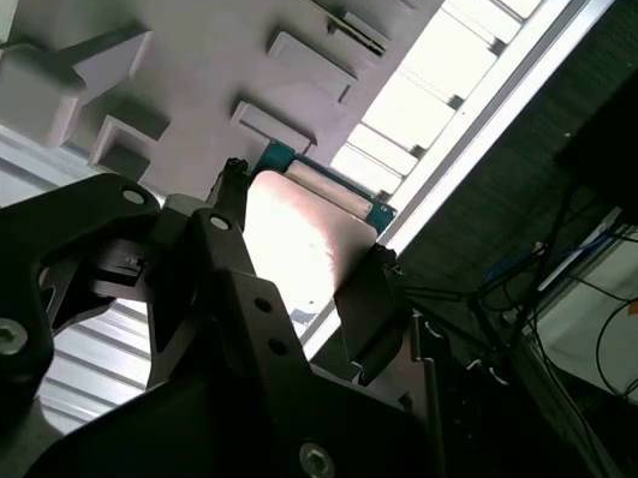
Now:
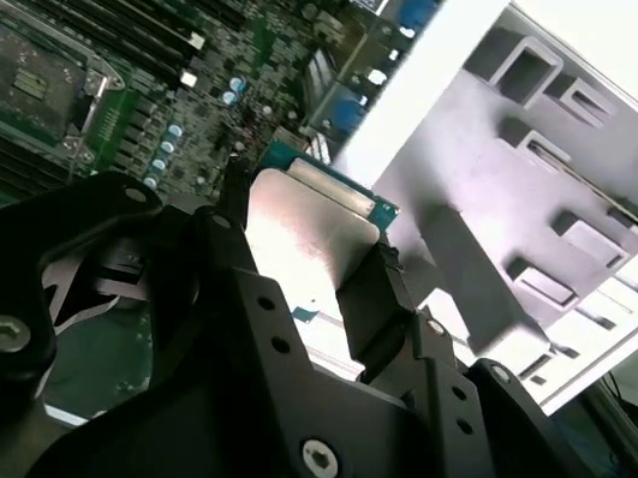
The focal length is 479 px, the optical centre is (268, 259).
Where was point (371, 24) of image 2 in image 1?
out of view
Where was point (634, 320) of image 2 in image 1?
[409, 188]
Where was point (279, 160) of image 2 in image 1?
moved
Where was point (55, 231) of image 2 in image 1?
on the gripper
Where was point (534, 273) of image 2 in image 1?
[252, 111]
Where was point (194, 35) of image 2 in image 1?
out of view
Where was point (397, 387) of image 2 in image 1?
on the gripper
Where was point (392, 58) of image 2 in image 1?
out of view
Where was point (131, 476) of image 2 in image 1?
on the gripper
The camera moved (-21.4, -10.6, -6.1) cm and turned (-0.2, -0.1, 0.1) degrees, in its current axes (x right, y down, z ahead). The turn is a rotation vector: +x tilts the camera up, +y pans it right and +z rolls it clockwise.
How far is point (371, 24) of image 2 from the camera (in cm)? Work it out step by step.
In image 1: out of view, so can't triangulate
Depth by eye ~ 17.9 cm
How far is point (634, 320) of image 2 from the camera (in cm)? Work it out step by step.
In image 1: (409, 188)
Lens distortion: too large to triangulate
Depth by eye ~ 40.8 cm
